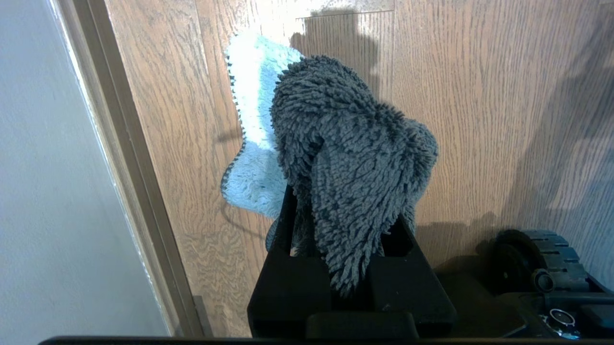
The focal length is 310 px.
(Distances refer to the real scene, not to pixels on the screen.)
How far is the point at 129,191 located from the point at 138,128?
104 millimetres

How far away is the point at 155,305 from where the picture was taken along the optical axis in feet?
1.857

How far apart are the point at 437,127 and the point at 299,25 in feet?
0.853

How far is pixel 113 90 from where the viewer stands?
0.448 metres

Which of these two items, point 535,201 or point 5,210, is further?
point 535,201

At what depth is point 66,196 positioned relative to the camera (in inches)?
15.28

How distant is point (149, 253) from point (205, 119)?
9.88 inches

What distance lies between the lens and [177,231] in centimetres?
59.5

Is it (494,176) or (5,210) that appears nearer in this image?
(5,210)

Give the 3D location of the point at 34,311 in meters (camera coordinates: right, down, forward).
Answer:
(-0.305, 0.150, 0.344)

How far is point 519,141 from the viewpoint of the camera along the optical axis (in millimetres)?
496

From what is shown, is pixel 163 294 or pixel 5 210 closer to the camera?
pixel 5 210

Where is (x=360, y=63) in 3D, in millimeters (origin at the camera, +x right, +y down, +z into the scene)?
(74, -166, 455)

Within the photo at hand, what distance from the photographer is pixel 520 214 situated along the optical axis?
0.551 meters

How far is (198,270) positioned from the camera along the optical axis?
0.632 metres

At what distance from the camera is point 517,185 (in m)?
0.528

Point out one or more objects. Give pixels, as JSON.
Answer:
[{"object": "cloth", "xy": [349, 158]}]

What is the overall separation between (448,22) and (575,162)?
1.047 feet
